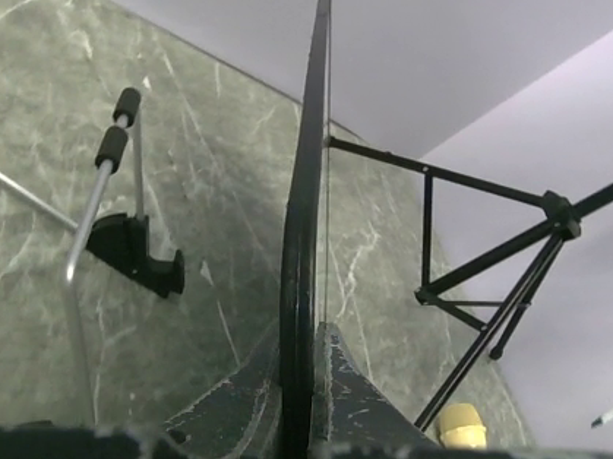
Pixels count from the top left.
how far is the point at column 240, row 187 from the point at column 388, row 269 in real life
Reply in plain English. The distance separating the point at column 388, row 269 and the point at column 240, row 187 is roughly 265 millimeters.
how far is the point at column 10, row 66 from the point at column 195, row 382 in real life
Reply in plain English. The distance separating the point at column 195, row 382 and the point at column 10, row 66 is roughly 256 millimeters.
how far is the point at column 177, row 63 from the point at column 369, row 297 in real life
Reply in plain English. The distance separating the point at column 369, row 297 and the point at column 177, row 63 is roughly 327 millimeters.
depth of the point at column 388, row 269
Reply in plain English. The camera is separated from the point at column 388, row 269 by 747 millimeters.
